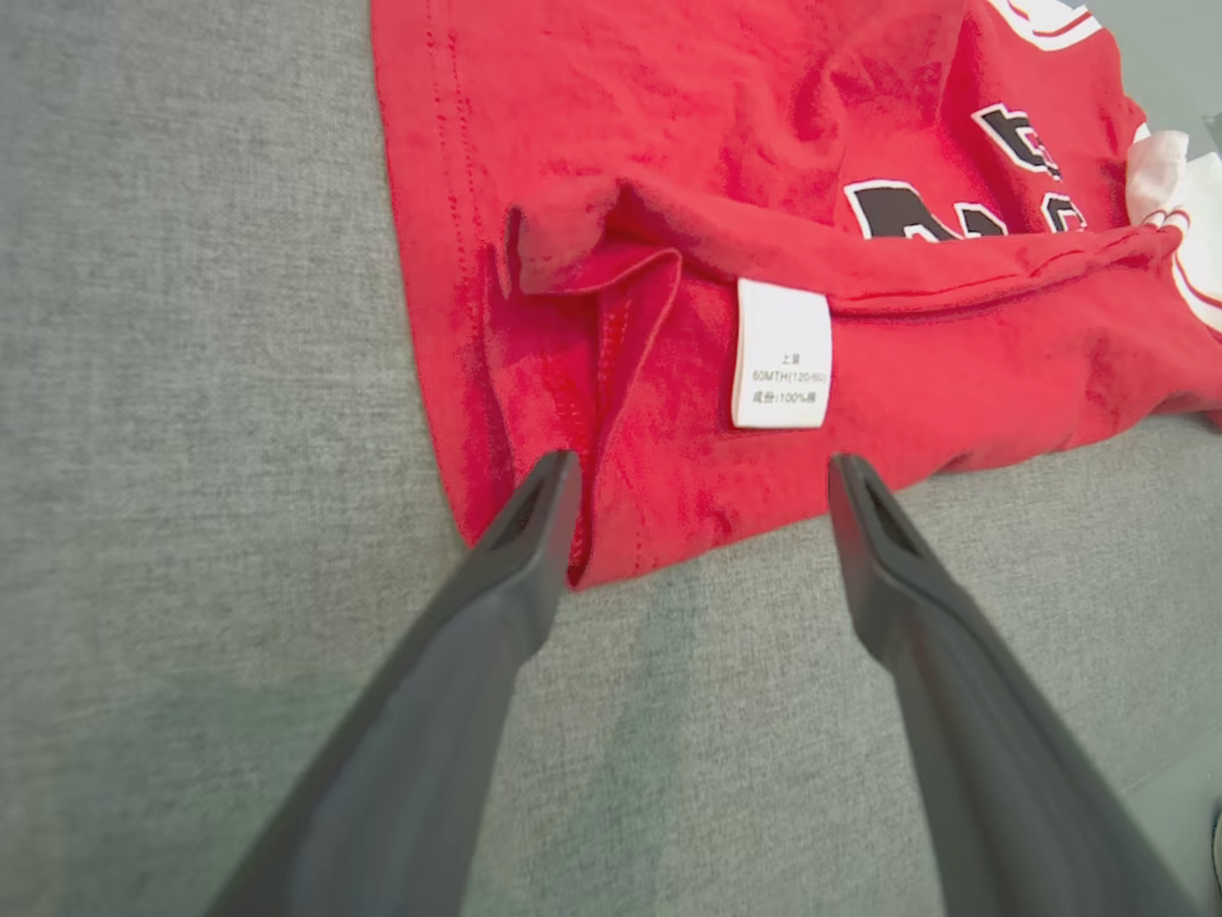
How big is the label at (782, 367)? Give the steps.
Physical size ≈ 3.2 cm
Edge pixels: (779, 426), (787, 288)
Size in the image = √((787 − 779)² + (426 − 288)²) = 138 px
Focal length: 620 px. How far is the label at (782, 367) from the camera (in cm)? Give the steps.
Distance from the camera = focal length × physical size / size in the image = 620 × 3.2 / 138 = 14.4 cm
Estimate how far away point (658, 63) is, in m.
0.18
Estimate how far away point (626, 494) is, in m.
0.13
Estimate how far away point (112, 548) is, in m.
0.10
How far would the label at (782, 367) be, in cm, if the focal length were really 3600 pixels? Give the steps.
Distance from the camera = focal length × physical size / size in the image = 3600 × 3.2 / 138 = 83.5 cm
